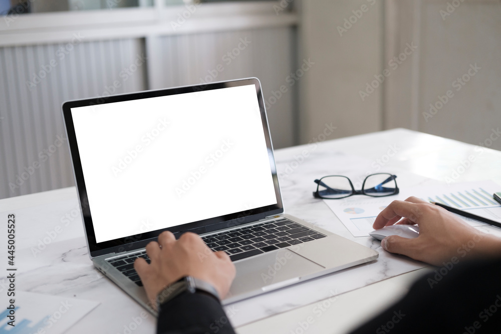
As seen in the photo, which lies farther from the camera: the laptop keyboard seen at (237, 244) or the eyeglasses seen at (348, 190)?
That's the eyeglasses.
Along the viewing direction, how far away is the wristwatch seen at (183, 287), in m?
That's 0.775 m.
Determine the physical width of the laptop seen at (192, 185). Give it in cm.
33.3 cm, roughly.
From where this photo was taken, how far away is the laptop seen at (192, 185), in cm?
I'd estimate 98.6 cm.
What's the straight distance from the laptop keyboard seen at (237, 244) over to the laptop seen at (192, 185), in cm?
The distance is about 11.1 cm.
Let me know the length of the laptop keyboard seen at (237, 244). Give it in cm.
Around 27.9 cm long.
